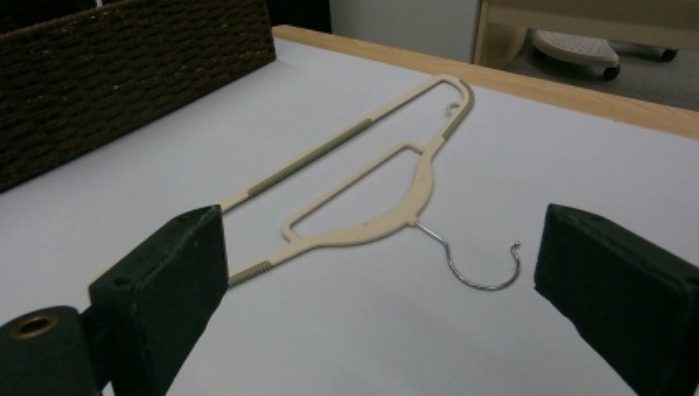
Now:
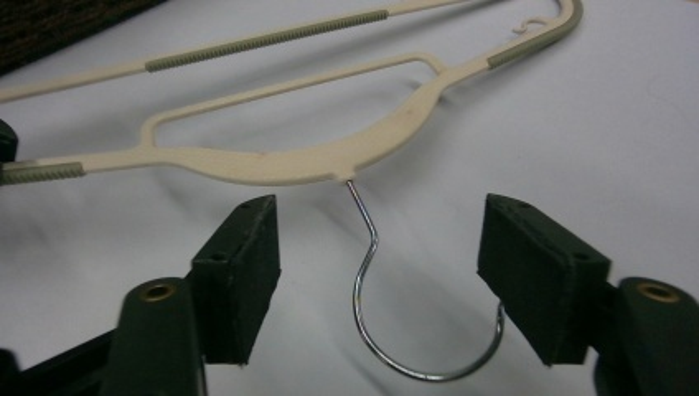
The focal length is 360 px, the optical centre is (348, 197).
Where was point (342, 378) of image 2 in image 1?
[330, 305]
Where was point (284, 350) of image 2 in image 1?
[297, 295]
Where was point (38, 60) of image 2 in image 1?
[105, 145]
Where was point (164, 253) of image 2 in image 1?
hidden
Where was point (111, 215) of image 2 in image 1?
hidden
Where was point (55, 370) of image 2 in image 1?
on the gripper
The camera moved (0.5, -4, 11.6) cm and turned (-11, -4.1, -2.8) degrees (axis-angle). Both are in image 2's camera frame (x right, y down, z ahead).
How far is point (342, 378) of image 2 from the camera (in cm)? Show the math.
Same point in image 1: (330, 305)
Lens distortion: small
Without the rotation = (330, 305) rotated by (11, 4.1, 2.8) degrees = (353, 232)
Parallax in y = 232 - 378 = -146 px
Pixels from centre = 232 - 197 = 35 px
Depth = (focal length * move down - pixels from centre * move ahead) / parallax = (360 * (-4) - 35 * 11.6) / (-146) = (-1440 - 406) / (-146) = -1846 / (-146) = 12.6 cm
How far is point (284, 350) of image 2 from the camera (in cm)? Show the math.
Same point in image 1: (297, 295)
Lens distortion: small
Without the rotation = (297, 295) rotated by (11, 4.1, 2.8) degrees = (321, 221)
Parallax in y = 221 - 350 = -129 px
Pixels from centre = 221 - 197 = 24 px
Depth = (focal length * move down - pixels from centre * move ahead) / parallax = (360 * (-4) - 24 * 11.6) / (-129) = (-1440 - 278.4) / (-129) = -1718.4 / (-129) = 13.3 cm
